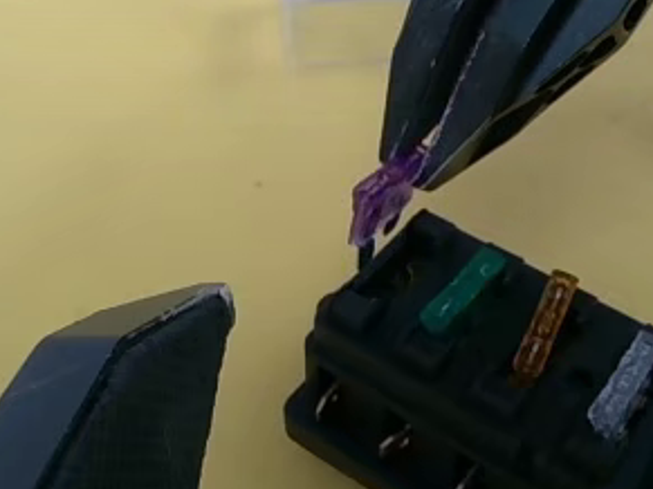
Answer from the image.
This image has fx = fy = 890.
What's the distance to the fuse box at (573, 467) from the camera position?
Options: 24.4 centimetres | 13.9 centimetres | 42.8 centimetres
13.9 centimetres
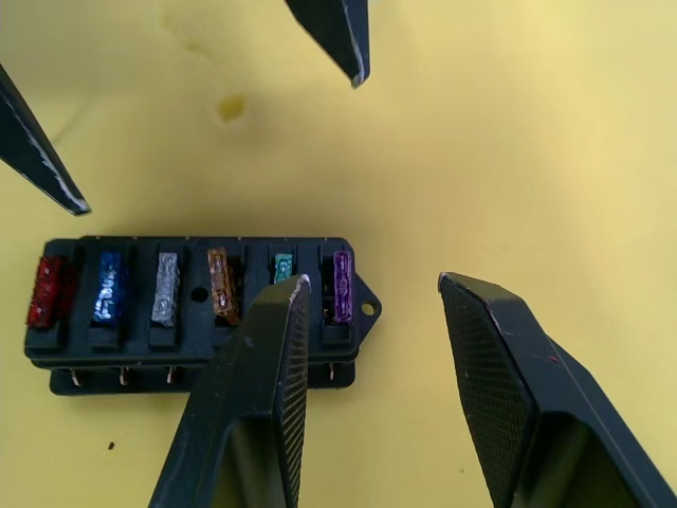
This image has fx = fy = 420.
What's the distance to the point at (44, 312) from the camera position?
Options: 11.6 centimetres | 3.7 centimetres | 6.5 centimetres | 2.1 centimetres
11.6 centimetres
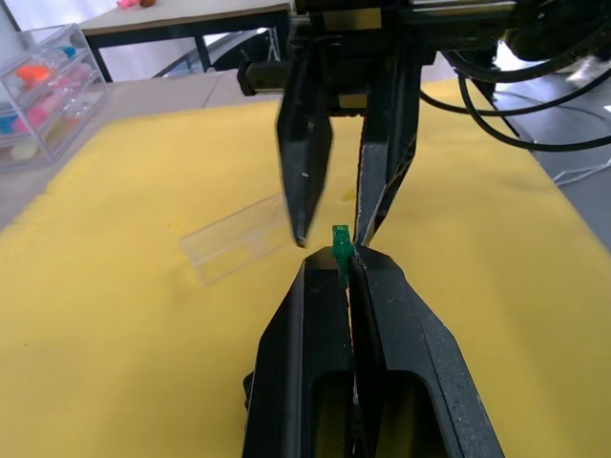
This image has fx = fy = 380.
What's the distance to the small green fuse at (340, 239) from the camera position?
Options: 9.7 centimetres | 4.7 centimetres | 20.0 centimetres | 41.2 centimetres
9.7 centimetres
